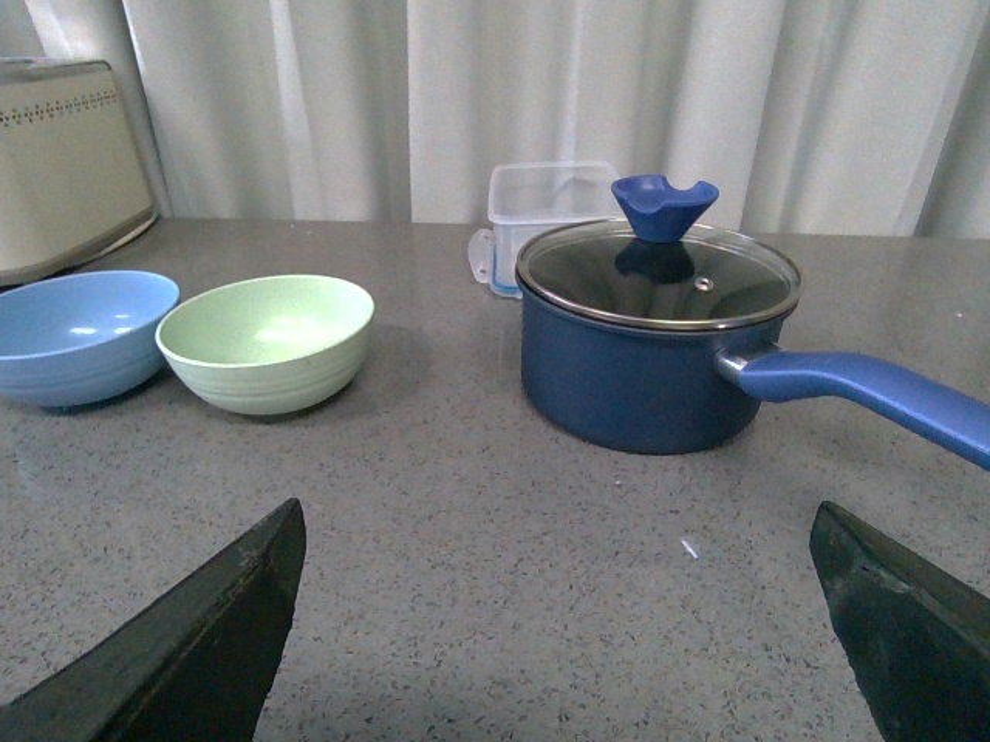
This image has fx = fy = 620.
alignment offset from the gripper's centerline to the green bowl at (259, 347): Left 7 inches; down 5 inches.
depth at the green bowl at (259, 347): 18 inches.
